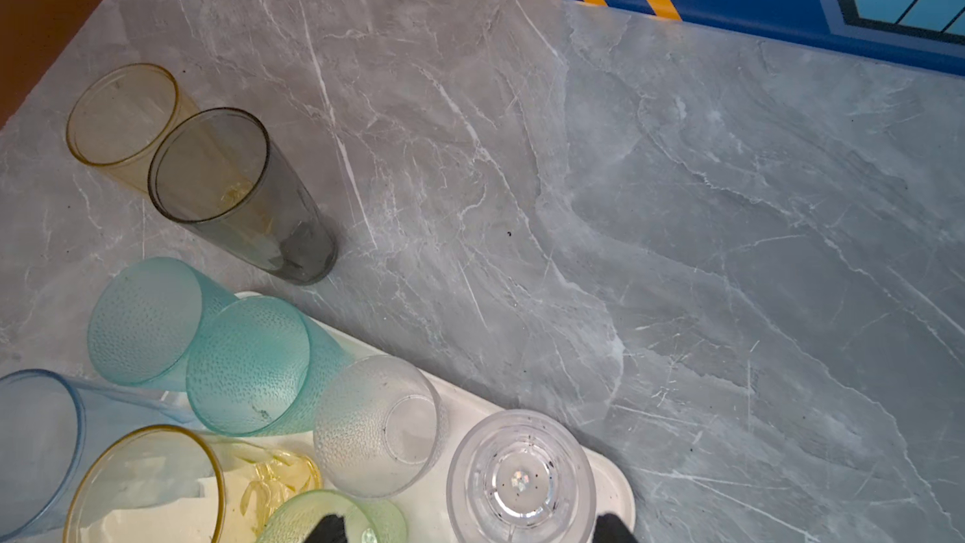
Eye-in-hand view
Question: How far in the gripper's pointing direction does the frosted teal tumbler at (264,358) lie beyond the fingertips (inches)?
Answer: 6.1

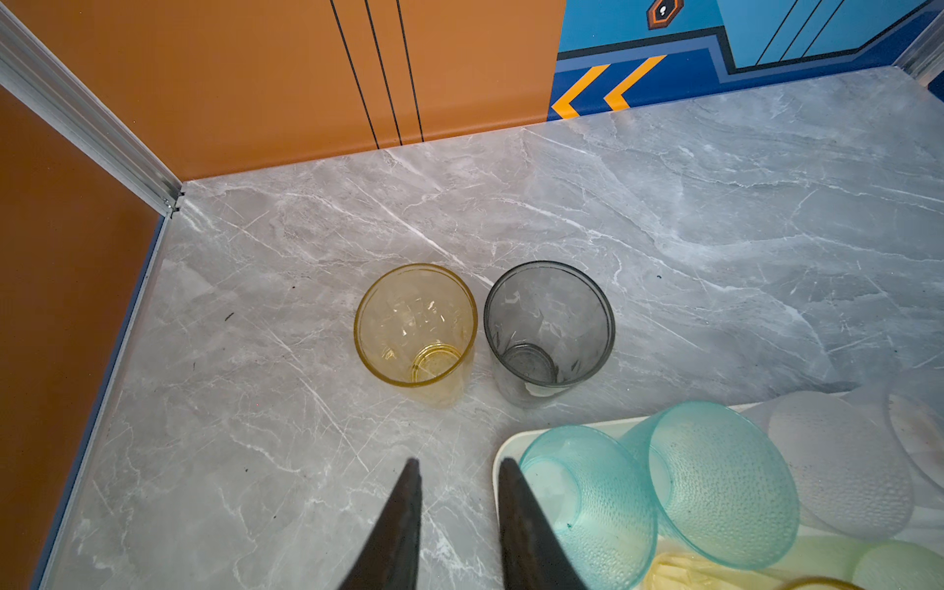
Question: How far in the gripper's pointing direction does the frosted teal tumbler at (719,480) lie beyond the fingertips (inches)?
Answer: 2.3

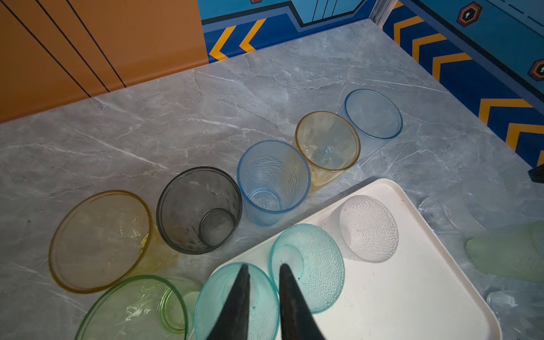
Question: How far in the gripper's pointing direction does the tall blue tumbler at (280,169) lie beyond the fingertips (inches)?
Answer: 6.5

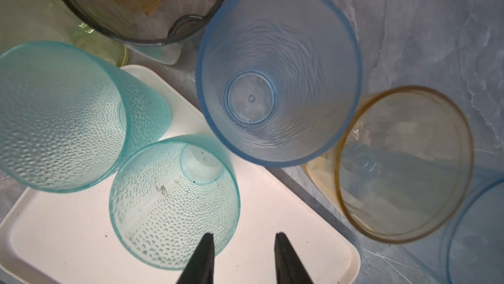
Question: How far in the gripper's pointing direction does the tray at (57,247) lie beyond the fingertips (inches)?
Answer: 3.4

